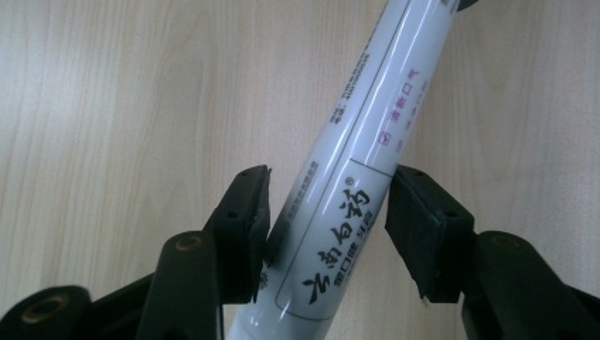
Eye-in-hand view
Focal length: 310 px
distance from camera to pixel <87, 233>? ~19.2 centimetres
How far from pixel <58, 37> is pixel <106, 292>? ~17.5 centimetres
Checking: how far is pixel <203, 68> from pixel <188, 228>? ~9.6 centimetres
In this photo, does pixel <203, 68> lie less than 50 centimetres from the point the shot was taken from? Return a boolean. true
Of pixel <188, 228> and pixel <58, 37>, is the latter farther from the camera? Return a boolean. true
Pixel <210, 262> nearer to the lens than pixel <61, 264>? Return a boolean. true
